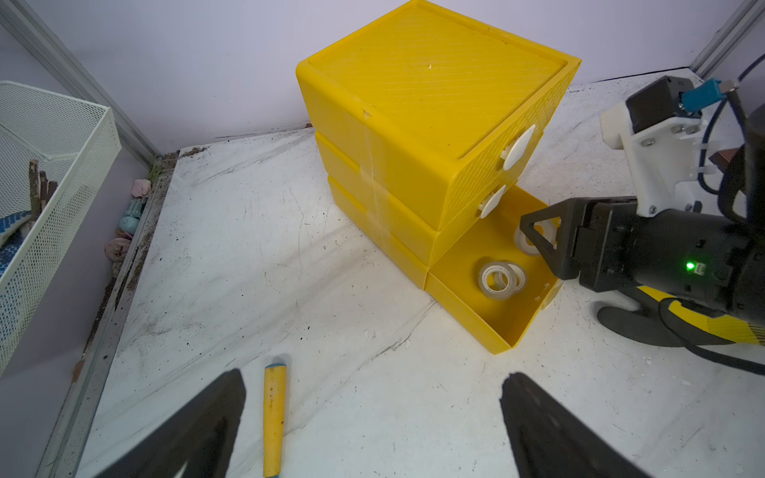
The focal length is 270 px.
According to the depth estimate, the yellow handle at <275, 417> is 302 millimetres from the camera.
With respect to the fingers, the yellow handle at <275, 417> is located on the left.
